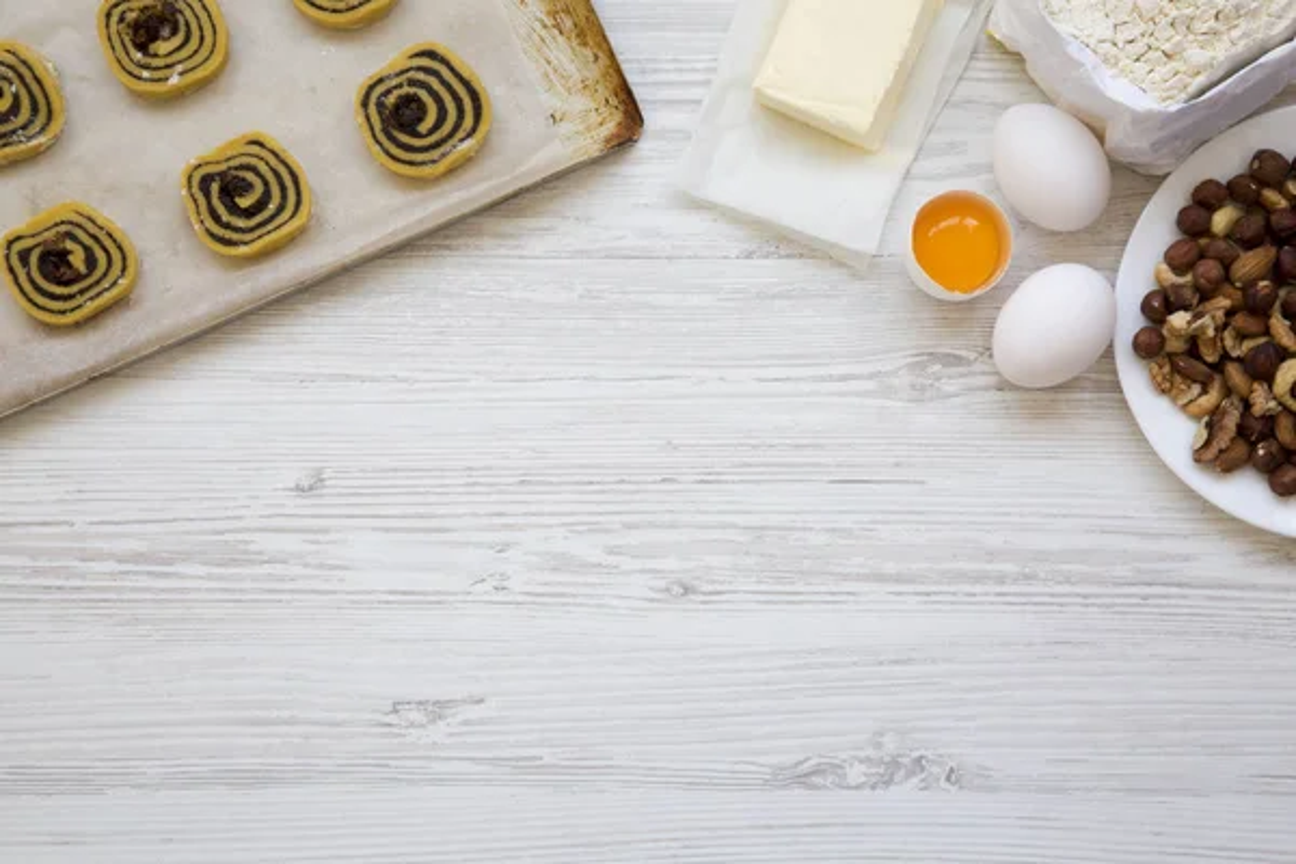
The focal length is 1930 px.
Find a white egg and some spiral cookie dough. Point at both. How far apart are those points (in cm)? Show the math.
White egg: pixel (1050, 167), depth: about 80.9 cm
Spiral cookie dough: pixel (424, 113), depth: about 84.1 cm
Offset in the image plane: about 26.7 cm
Depth offset = 84.1 - 80.9 = 3.2 cm
Straight-line distance = sqrt(offset in the image plane^2 + depth offset^2) = sqrt(26.7^2 + 3.2^2) = 26.9 cm
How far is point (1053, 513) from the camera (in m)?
0.857
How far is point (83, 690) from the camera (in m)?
0.862
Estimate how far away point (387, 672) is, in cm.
86.2
